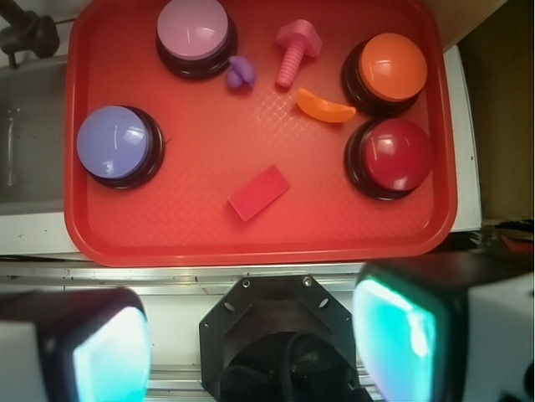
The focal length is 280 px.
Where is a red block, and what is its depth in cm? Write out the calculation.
Location: (258, 193)
Edge pixels: (235, 211), (283, 174)
Size in the image = √((283 − 235)² + (211 − 174)²) = 61 px
Real size ≈ 6.2 cm
Depth = focal length × real size / size in the image = 280 × 6.2 / 61 = 28.5 cm
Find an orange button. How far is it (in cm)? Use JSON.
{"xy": [393, 67], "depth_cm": 26.0}
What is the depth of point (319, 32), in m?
0.292
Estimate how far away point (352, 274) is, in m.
0.285
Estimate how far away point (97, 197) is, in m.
0.288
